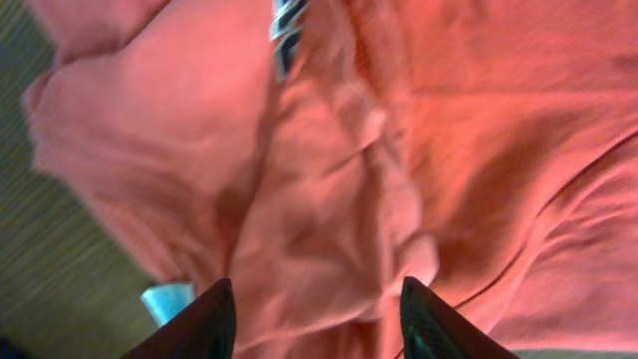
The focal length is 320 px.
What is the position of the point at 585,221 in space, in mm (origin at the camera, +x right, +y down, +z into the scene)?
(112, 17, 135)

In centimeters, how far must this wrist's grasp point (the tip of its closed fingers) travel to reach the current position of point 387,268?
5.8

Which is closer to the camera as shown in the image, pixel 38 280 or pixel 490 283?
pixel 490 283

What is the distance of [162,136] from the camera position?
15.3 centimetres

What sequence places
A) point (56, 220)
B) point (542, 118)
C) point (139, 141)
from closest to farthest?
point (542, 118)
point (139, 141)
point (56, 220)

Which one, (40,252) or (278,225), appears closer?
(278,225)

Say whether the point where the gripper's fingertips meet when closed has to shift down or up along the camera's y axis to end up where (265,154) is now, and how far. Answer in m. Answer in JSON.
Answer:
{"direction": "up", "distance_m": 0.046}

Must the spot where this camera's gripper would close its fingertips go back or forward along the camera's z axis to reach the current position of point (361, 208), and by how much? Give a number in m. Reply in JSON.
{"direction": "forward", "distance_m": 0.051}

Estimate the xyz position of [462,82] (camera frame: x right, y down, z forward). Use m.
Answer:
(0.056, -0.039, 0.127)

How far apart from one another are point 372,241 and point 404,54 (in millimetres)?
80

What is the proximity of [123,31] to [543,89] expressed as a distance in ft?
0.576

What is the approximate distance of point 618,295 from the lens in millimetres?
141

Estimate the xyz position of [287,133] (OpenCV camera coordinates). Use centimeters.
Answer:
(-1.4, -2.1, 14.4)

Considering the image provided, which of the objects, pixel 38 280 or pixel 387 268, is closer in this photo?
pixel 387 268

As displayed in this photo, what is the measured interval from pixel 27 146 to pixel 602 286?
28.5cm

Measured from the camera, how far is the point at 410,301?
0.278 ft

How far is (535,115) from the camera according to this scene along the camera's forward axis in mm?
126

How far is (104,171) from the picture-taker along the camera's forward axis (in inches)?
6.44

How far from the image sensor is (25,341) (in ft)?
0.700

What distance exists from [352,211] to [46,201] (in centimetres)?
16.7

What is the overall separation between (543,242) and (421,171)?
0.062 metres

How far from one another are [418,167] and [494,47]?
0.054 m

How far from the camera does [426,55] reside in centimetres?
12.6

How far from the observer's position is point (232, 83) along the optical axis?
0.461 ft

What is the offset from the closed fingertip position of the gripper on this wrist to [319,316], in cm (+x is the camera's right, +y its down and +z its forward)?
(0.1, 3.1, 5.8)

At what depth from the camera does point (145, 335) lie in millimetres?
195

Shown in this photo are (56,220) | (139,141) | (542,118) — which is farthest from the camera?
(56,220)
